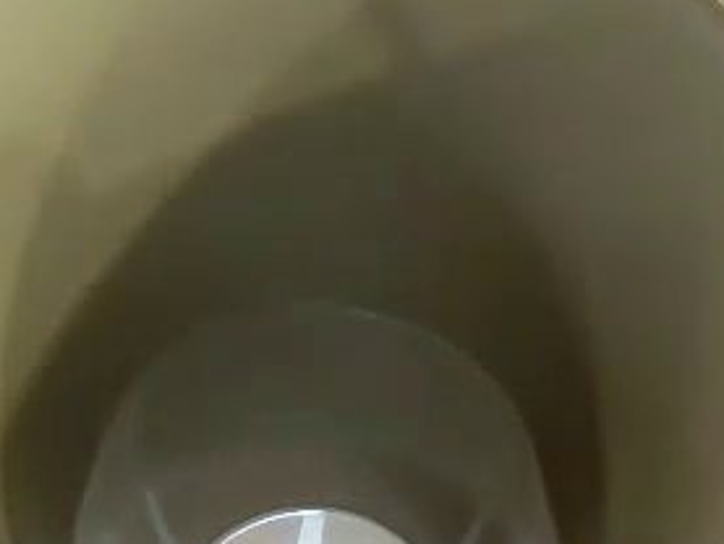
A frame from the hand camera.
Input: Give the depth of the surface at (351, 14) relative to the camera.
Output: Around 4.9 inches
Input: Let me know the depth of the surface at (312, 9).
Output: Around 4.9 inches
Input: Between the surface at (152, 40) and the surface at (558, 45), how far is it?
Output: Around 2.1 inches
